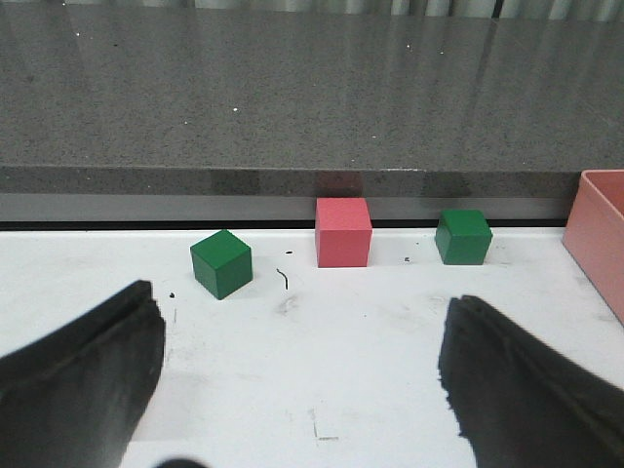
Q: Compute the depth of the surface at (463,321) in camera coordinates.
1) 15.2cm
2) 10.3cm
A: 2)
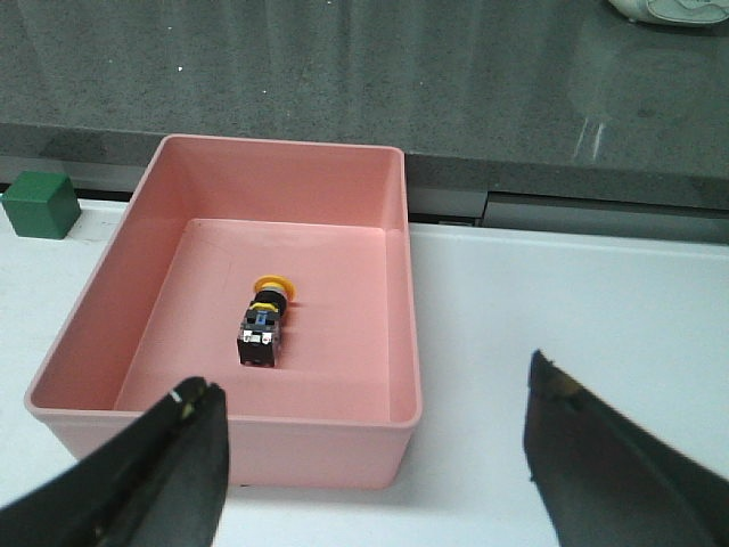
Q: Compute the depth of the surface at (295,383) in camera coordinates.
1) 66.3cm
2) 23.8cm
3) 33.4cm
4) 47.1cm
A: 4)
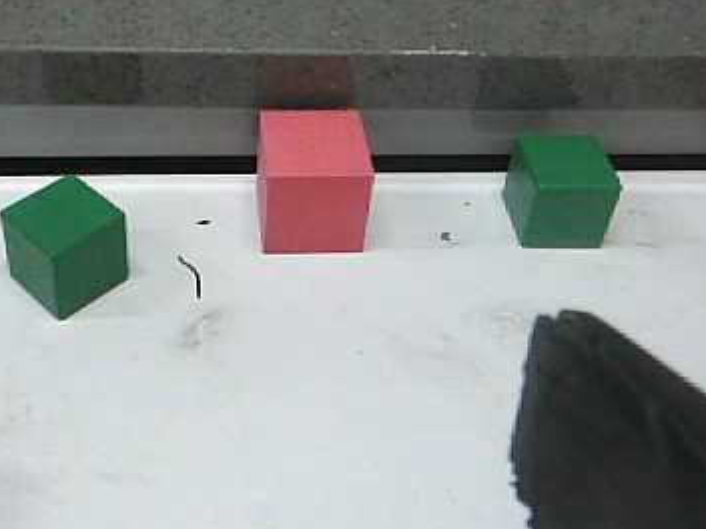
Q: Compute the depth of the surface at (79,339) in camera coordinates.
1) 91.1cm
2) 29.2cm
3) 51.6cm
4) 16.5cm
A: 3)
